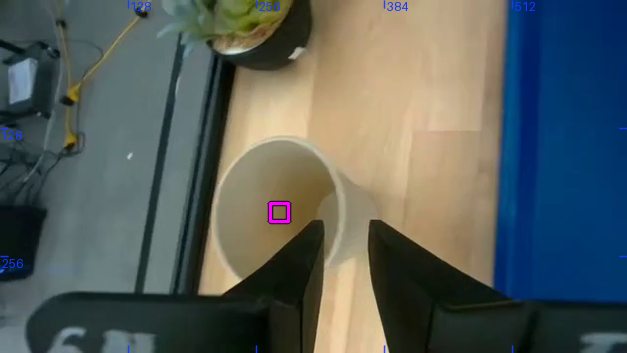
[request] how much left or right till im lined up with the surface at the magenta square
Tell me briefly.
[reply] Just about 1.3 inches left.
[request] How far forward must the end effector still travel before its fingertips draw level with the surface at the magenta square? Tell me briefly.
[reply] 3.6 inches or so.
